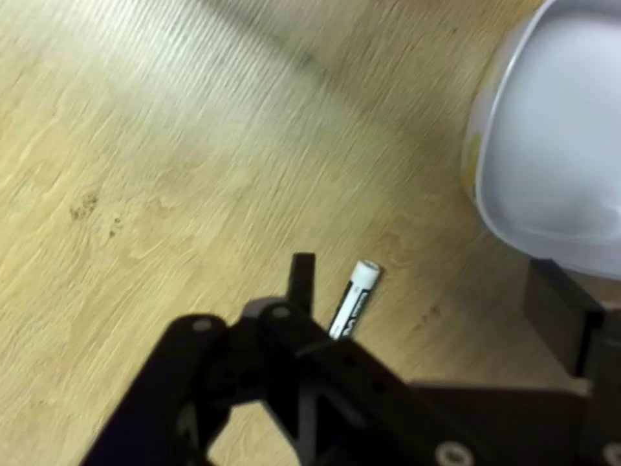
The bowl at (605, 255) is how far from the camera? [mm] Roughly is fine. 331 millimeters
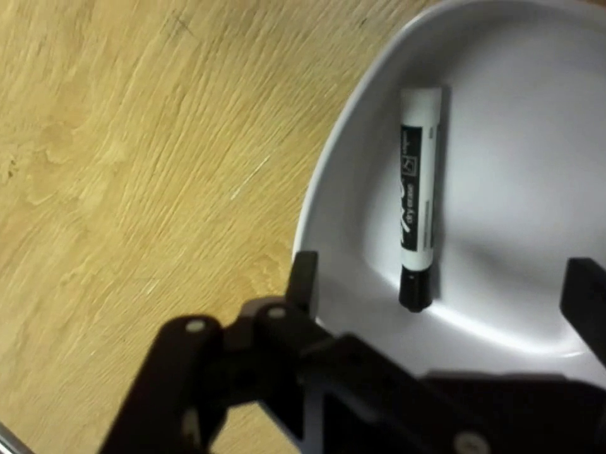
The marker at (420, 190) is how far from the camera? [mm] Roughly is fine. 222 millimeters
